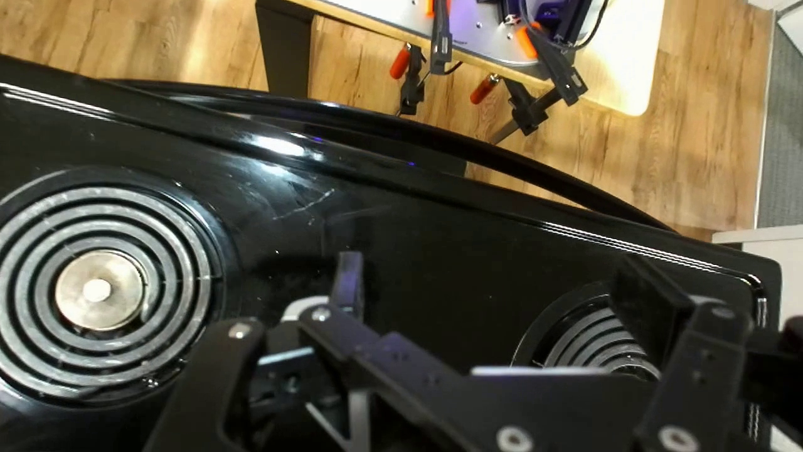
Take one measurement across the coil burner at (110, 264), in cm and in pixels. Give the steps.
Physical size ~ 15.6 cm
Edges: (110, 186), (110, 400)
Size in pixels = 400 - 186 = 214 px
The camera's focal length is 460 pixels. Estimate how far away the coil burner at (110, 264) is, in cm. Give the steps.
Distance = focal length * physical size / size in pixels = 460 * 15.6 / 214 = 33.5 cm
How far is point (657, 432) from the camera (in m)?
0.071
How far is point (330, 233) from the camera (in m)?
0.379
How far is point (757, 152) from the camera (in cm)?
162.4
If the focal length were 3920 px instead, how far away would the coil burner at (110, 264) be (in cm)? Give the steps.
Distance = focal length * physical size / size in pixels = 3920 * 15.6 / 214 = 285.8 cm
